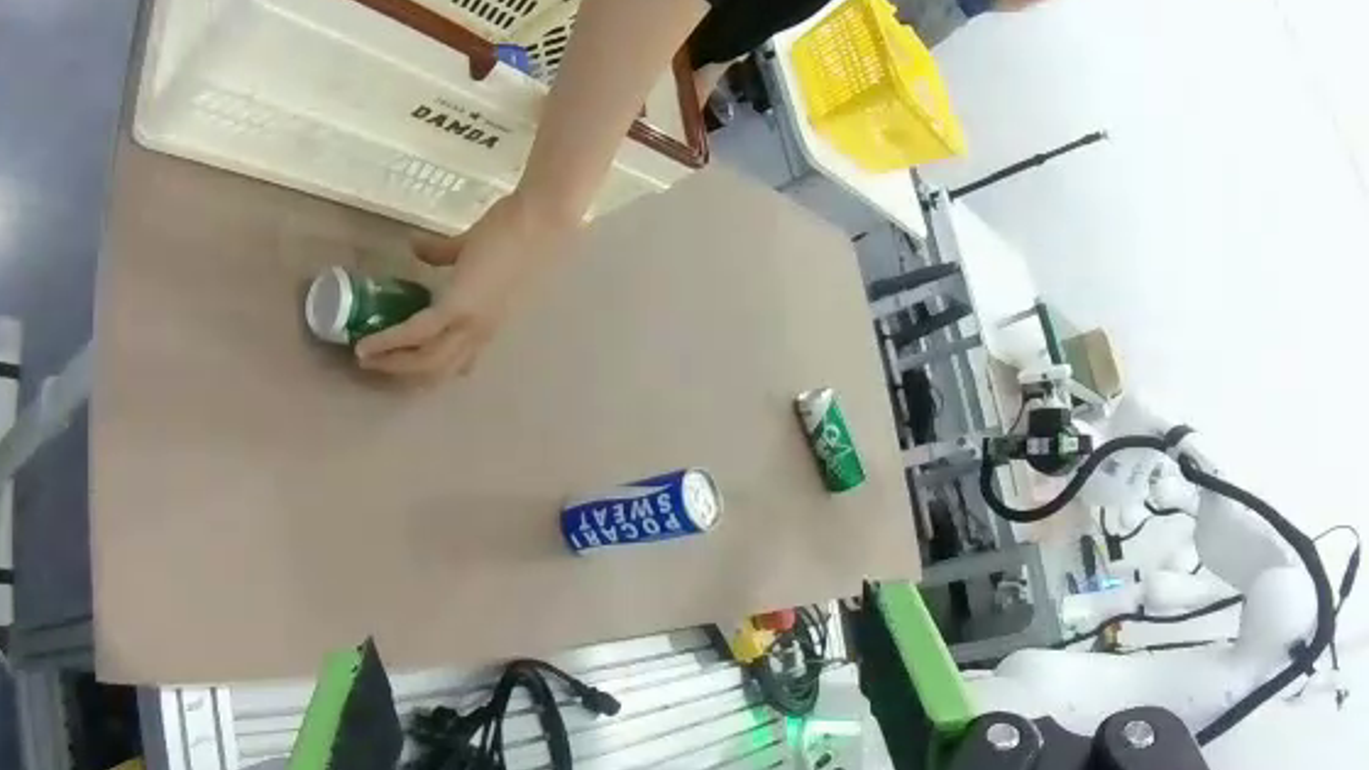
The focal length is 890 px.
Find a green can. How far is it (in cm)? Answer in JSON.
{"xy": [822, 416], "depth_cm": 107.4}
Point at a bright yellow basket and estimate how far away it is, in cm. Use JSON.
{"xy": [876, 99], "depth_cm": 140.3}
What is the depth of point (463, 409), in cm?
69.6
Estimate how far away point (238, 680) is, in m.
0.492
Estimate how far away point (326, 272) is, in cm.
61.1
